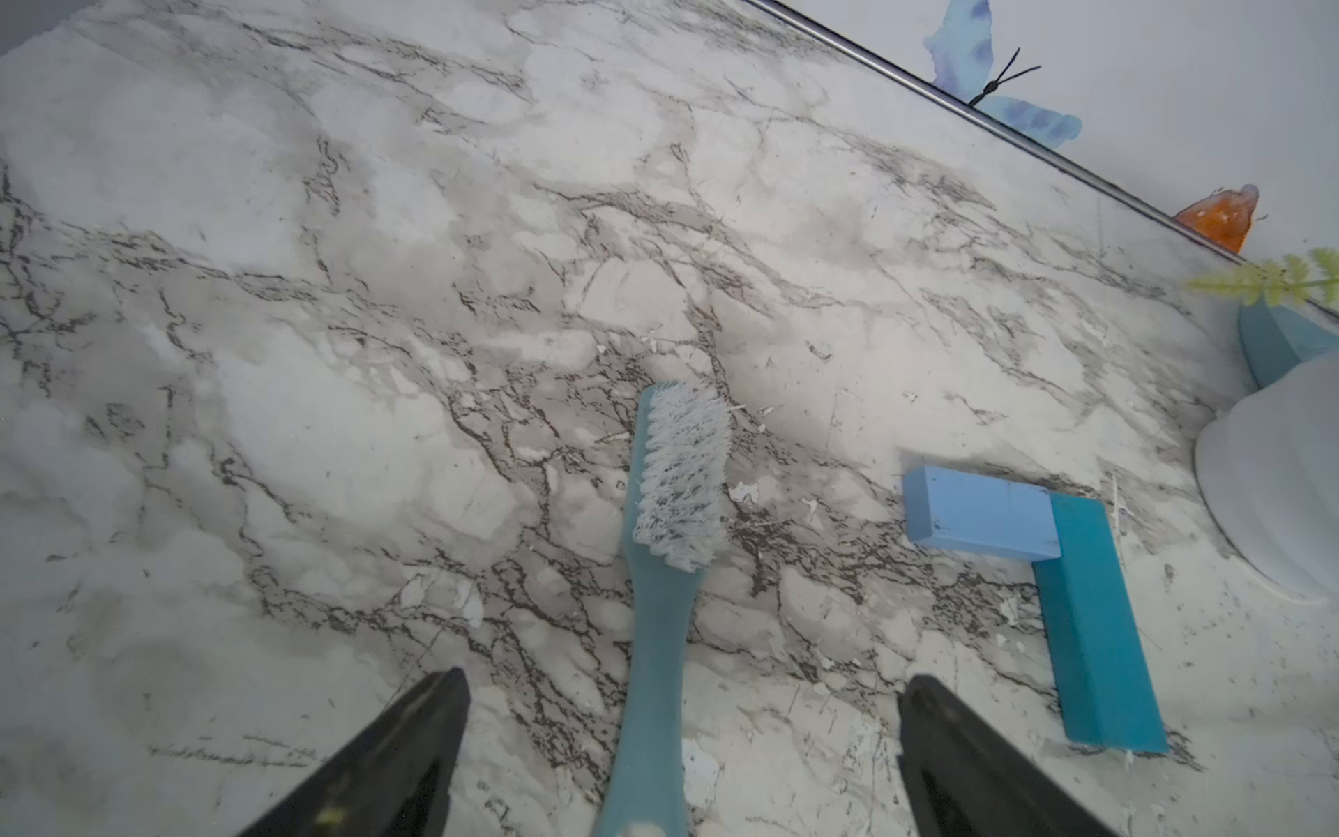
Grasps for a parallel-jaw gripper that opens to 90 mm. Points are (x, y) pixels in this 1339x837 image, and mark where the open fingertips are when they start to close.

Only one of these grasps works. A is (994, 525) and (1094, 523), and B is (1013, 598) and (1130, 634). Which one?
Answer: B

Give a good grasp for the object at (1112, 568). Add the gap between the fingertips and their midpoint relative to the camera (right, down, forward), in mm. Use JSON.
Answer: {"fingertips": [[968, 460], [1008, 594]], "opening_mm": 55, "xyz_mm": [137, 40, 207]}

